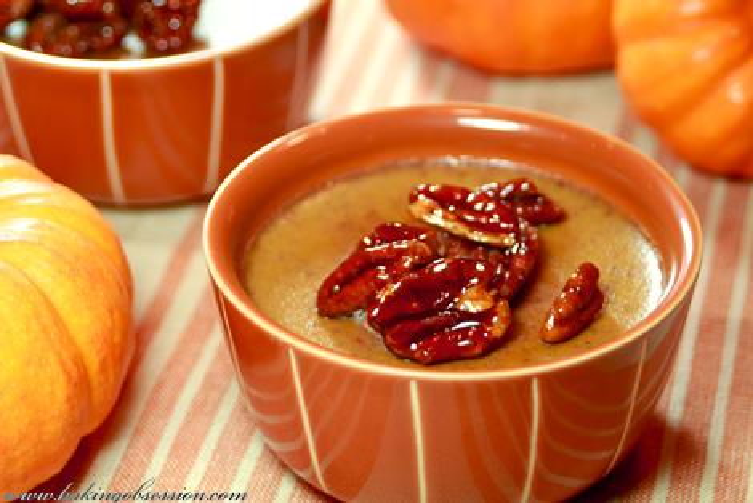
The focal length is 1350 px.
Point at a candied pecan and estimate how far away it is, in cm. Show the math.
Position in the image: (441, 311)
Opposite edges: (369, 322), (508, 303)
Span in the image = √((508 − 369)² + (322 − 303)²) = 140 px
True span ≈ 2.9 cm
Distance = focal length × true span / span in the image = 1350 × 2.9 / 140 = 28.0 cm
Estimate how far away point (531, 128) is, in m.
0.319
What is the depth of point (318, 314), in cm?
28.6
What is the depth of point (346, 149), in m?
0.320
